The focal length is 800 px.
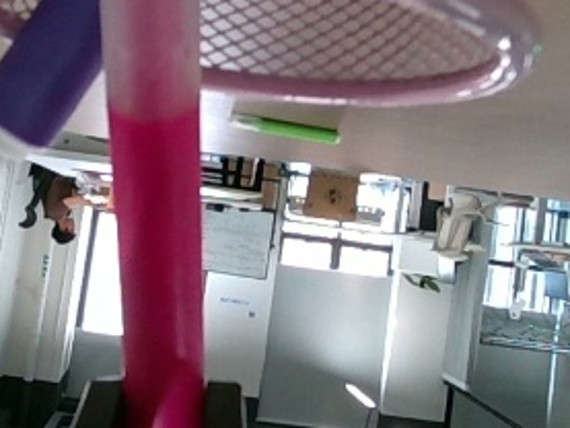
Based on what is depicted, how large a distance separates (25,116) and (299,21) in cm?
5.0

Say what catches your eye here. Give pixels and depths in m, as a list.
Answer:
- magenta pen (155, 264): 0.129 m

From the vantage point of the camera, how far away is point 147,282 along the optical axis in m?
0.131

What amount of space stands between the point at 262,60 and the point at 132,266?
1.81 inches

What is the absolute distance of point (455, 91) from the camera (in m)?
0.135

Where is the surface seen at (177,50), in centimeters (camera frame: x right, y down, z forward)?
(-1.6, -2.4, 11.3)

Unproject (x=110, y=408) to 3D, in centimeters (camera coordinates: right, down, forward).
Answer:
(-3.2, 3.6, 14.8)

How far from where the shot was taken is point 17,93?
0.128m

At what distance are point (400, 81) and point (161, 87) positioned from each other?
1.74 inches

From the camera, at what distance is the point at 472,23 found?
99 millimetres

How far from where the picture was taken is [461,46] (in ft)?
0.431

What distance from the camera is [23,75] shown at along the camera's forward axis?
128 mm

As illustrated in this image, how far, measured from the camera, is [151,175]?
12.2 cm

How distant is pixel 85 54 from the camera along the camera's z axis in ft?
0.427
